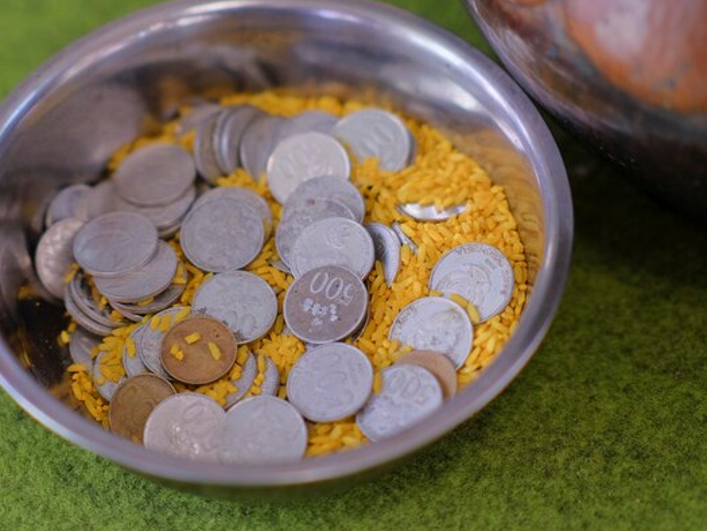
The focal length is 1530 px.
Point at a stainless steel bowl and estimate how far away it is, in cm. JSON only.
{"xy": [217, 65], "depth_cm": 55.3}
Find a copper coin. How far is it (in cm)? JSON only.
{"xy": [198, 351], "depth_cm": 48.7}
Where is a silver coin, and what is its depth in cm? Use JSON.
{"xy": [263, 433], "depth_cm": 46.6}
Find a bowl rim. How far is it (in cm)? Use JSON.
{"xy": [307, 468], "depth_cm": 43.1}
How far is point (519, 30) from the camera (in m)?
0.468
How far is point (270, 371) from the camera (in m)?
0.485
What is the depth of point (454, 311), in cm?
48.2
